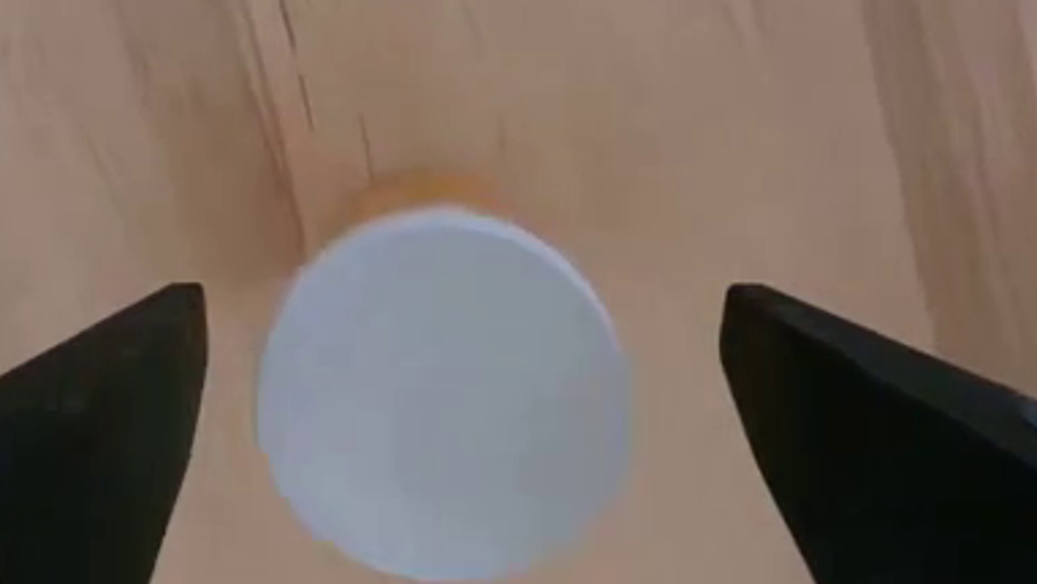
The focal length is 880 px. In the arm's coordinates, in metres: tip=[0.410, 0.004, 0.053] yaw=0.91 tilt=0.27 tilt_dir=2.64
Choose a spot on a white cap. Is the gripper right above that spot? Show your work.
White cap: at (446, 389)
Where the gripper would land: (476, 317)
Offset right in the image ~ -0.004 m
Offset up in the image ~ -0.007 m
Image right, in the arm's axes = (cos(yaw), sin(yaw)) = (cos(0.91), sin(0.91)) = (0.614, 0.790)
Image up, in the arm's axes = (-sin(yaw), cos(yaw)) = (-0.790, 0.614)
Move = offset right * image right + offset up * image up = -0.004 * (0.614, 0.790) + (-0.007) * (-0.790, 0.614) = (0.003, -0.007) m
New position = tip + move = (0.410, 0.004) + (0.003, -0.007) = (0.413, -0.003) m
Length of the move = sqrt(0.003**2 + (-0.007)**2) = 0.008 m
Lined up (within 0.02 m)? 0.008 < 0.02, so yes
